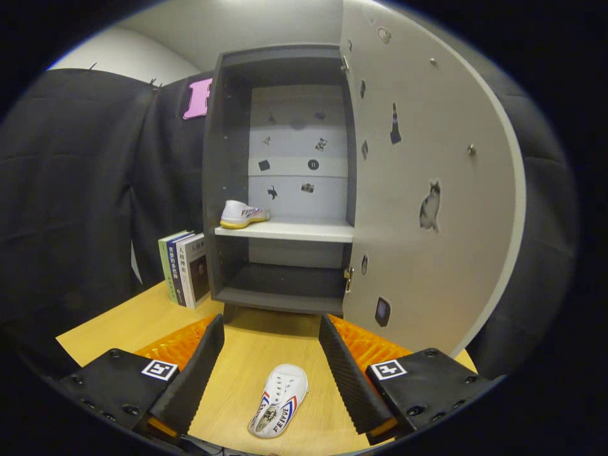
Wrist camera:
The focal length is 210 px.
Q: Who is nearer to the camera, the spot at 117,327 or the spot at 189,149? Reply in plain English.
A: I'd say the spot at 117,327.
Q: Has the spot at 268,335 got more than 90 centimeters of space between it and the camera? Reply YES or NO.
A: NO
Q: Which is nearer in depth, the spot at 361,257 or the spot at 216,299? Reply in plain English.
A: The spot at 361,257 is nearer.
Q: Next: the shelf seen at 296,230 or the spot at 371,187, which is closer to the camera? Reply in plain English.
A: Should be the spot at 371,187.
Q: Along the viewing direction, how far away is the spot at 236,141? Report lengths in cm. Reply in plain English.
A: It's about 55 centimeters away.
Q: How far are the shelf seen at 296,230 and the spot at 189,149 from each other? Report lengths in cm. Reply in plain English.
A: Roughly 68 centimeters.
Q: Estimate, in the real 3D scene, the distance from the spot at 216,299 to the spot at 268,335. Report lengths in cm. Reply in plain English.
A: Around 17 centimeters.
